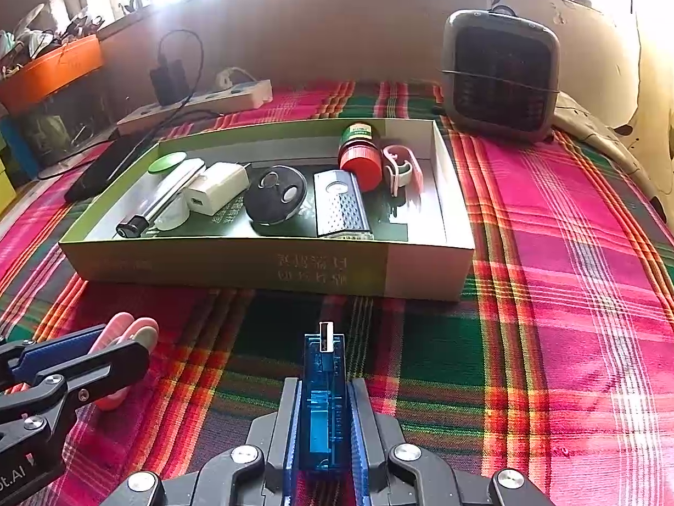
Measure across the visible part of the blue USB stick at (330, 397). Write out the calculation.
Actual span ~ 1.6 cm
Edge pixels: (301, 397), (347, 398)
Span in pixels = sqrt((347 - 301)**2 + (398 - 397)**2) = 46 px
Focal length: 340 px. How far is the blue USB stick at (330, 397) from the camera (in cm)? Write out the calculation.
Distance = focal length * actual span / span in pixels = 340 * 1.6 / 46 = 11.8 cm
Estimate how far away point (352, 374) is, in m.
0.138
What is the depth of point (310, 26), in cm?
37.8
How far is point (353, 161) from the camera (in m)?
0.198
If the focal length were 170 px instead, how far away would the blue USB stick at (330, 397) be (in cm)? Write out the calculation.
Distance = focal length * actual span / span in pixels = 170 * 1.6 / 46 = 5.9 cm
